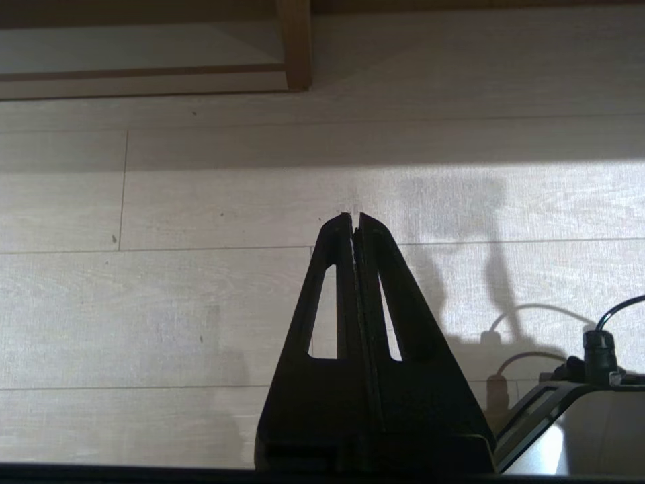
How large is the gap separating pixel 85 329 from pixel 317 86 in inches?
19.85

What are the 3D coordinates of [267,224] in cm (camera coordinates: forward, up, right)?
(65.1, 2.6, -8.2)

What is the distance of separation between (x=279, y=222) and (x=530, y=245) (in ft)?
1.206

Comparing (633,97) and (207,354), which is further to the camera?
(633,97)

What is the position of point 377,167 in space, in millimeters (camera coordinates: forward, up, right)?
(666, 114, 83)

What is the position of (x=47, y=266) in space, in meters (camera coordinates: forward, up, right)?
(0.640, -0.036, -0.409)

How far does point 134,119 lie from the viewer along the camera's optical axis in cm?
68.4

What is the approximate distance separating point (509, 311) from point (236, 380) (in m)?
0.397

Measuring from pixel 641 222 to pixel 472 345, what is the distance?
312 mm

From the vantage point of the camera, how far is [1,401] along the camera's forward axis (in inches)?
23.72

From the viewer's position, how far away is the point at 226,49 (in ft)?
2.043

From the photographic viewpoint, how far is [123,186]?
0.663 m

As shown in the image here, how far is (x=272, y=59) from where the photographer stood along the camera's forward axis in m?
0.619

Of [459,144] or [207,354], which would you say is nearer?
[207,354]

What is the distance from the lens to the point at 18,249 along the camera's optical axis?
0.646 m

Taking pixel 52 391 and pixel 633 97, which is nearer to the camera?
pixel 52 391

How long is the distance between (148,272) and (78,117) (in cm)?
27.8

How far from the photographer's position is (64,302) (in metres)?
0.630

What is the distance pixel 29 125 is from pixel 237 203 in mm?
360

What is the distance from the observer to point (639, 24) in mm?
704

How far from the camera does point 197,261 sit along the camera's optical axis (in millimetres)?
640
